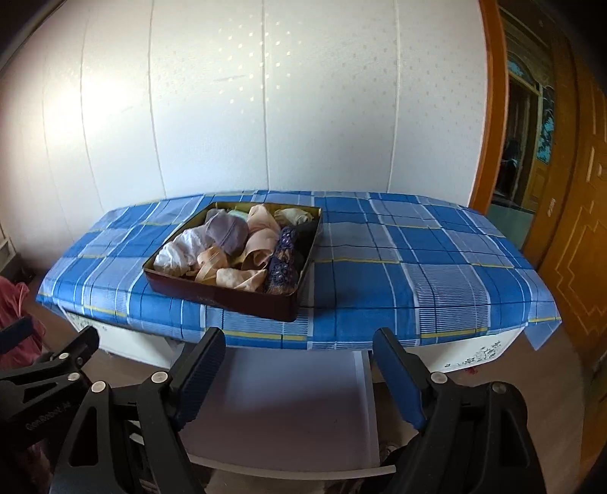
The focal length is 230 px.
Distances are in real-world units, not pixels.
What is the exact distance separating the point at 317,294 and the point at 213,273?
168 millimetres

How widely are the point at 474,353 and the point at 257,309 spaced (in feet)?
1.775

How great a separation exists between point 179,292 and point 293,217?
0.264 metres

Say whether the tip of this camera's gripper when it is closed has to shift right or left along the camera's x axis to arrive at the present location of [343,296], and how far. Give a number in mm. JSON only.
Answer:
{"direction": "right", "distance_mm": 63}

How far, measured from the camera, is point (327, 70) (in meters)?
0.451

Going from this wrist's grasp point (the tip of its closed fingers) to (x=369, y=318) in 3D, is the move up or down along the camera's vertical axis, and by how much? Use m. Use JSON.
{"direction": "down", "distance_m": 0.056}

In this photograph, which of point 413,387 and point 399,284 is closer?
point 413,387

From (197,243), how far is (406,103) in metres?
0.627

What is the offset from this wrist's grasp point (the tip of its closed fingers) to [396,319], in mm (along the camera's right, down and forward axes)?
(145, 60, 210)

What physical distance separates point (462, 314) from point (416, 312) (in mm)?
103

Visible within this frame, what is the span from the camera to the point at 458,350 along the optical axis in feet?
1.379

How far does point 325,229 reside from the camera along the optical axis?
0.512m

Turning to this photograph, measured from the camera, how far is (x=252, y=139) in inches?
22.54

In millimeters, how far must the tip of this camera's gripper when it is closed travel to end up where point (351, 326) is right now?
231

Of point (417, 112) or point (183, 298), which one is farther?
point (417, 112)

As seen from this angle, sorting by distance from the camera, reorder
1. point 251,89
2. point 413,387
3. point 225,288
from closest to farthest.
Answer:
point 413,387 < point 225,288 < point 251,89

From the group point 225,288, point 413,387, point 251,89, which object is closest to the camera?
point 413,387

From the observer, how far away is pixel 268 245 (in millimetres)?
377

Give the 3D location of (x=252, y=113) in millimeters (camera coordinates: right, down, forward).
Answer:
(-134, -381, 527)

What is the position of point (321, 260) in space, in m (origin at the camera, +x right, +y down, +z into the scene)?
(0.033, 0.005, 0.431)

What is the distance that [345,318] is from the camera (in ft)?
1.124

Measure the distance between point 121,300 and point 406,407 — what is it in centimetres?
50.3

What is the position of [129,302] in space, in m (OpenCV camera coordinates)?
(-0.339, 0.087, 0.360)

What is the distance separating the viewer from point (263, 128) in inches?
21.84

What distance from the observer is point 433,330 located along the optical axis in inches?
13.15

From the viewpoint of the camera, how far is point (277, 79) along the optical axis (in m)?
0.468
